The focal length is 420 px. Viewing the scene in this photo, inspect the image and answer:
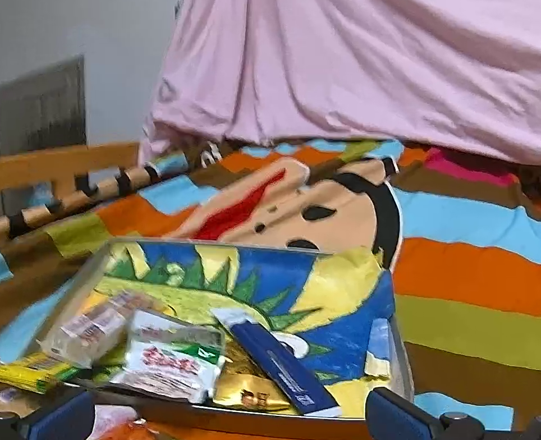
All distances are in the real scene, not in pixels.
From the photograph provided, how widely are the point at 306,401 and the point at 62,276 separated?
31.8 centimetres

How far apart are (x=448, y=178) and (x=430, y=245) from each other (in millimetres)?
141

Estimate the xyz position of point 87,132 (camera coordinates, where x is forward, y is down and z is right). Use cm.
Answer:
(152.3, -36.4, -70.2)

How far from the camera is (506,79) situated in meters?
0.56

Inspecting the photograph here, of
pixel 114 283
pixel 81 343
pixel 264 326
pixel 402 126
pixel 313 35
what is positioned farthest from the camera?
pixel 313 35

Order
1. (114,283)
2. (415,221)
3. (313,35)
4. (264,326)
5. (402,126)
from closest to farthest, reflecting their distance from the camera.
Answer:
1. (264,326)
2. (114,283)
3. (415,221)
4. (402,126)
5. (313,35)

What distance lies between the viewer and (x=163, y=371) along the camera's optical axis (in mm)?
356

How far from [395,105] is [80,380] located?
0.65m

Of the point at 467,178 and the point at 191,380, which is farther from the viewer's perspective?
the point at 467,178

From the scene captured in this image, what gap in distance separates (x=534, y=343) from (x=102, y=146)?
839mm

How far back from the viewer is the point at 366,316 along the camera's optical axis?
446 millimetres

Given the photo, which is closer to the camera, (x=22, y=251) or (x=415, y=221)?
(x=22, y=251)

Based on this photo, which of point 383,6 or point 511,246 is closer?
point 511,246

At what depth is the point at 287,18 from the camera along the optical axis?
0.90m

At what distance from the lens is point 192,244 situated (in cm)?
52.9

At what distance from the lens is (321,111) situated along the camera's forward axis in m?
0.78

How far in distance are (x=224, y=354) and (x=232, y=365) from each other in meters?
0.02

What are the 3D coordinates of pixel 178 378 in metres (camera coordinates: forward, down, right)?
(0.349, 0.140, -0.081)

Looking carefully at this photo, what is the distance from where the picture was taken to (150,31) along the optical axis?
1.30 m

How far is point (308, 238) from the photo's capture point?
21.81 inches

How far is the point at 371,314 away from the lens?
0.44 metres

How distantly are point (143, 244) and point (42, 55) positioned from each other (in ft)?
5.16

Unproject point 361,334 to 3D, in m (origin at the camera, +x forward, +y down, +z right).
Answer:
(0.425, 0.118, 0.098)
